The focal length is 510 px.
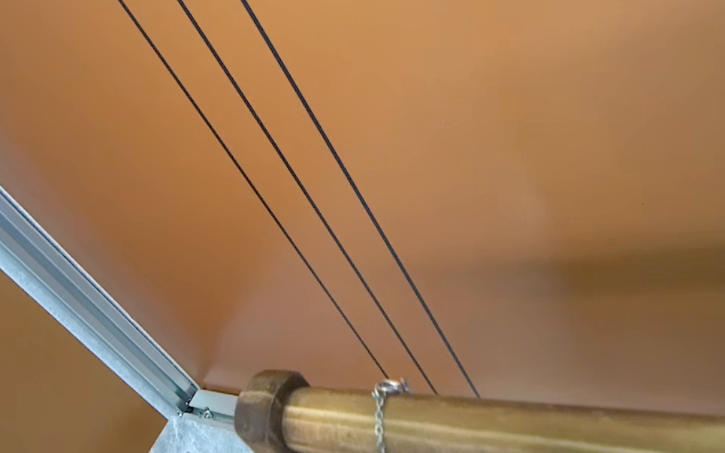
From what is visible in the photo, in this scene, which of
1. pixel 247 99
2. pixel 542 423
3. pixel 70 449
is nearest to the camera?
pixel 542 423

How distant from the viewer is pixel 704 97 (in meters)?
0.180

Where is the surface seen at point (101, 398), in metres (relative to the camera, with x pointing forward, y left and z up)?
(0.573, 0.301, -0.182)

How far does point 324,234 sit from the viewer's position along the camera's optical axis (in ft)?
1.046

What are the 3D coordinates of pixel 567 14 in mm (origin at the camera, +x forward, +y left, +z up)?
(177, -71, 70)

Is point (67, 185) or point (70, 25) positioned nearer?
point (70, 25)

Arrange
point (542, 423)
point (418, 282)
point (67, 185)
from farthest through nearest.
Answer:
point (67, 185), point (418, 282), point (542, 423)

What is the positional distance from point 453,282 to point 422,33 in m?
0.145

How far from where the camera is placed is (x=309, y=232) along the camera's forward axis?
1.067 ft

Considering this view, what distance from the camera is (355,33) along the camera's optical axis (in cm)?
21.5

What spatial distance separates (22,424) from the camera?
51.0 centimetres

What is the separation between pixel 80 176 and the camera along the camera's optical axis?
40.1cm

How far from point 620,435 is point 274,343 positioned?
387mm

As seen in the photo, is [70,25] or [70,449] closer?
[70,25]

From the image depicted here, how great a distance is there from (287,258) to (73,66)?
180mm

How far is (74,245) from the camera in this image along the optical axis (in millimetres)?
500

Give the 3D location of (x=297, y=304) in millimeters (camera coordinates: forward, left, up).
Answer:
(395, 52, -56)

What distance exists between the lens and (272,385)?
6.18 inches

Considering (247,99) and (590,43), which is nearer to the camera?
(590,43)

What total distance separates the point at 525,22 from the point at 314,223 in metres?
0.173

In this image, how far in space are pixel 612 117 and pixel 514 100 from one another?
37 millimetres

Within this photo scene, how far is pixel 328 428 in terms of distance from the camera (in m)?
0.141

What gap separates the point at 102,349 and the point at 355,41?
50.7 cm
